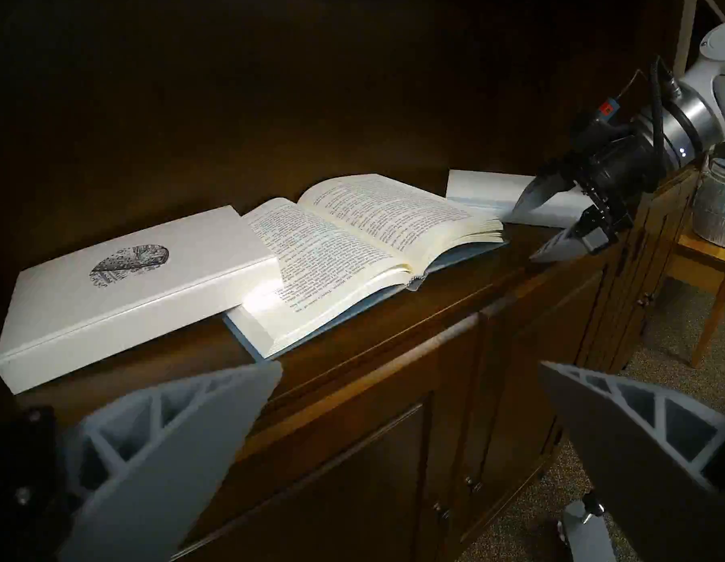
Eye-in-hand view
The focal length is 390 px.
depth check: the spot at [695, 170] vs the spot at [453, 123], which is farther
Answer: the spot at [695, 170]
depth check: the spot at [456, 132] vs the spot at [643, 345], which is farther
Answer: the spot at [643, 345]
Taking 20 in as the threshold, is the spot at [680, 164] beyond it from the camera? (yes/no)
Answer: no
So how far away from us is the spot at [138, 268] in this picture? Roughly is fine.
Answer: roughly 14 in
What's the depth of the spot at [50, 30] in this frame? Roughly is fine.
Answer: roughly 12 in
